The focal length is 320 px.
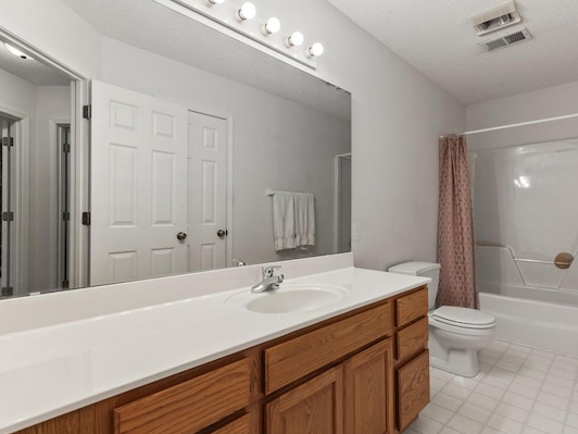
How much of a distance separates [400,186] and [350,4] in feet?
4.24

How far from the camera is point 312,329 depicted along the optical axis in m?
1.03

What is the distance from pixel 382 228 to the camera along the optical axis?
229 centimetres

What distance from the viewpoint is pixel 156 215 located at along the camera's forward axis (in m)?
1.24

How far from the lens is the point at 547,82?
2.89 meters

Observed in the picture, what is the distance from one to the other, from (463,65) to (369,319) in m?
2.48

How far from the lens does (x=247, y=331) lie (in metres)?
0.91

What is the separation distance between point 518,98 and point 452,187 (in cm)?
135

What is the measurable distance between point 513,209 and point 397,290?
2573mm

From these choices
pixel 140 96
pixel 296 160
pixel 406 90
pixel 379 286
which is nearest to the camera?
pixel 140 96

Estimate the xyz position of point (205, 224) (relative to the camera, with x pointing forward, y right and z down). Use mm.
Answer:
(1377, -348, 34)

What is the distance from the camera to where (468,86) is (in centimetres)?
303

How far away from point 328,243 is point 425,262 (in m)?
1.14

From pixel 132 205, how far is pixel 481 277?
346 centimetres

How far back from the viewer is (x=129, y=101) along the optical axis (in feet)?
3.89

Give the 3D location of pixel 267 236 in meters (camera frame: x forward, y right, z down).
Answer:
(1.59, -0.10, 0.10)

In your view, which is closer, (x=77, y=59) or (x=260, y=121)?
(x=77, y=59)

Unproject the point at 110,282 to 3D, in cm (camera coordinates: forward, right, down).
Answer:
(113, -61, 22)

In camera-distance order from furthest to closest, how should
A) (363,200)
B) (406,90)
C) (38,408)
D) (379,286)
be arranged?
(406,90), (363,200), (379,286), (38,408)

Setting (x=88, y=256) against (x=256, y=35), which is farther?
(x=256, y=35)

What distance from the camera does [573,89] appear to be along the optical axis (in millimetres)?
2888

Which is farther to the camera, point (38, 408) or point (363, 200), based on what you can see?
point (363, 200)

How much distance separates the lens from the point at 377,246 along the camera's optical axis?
2.23m
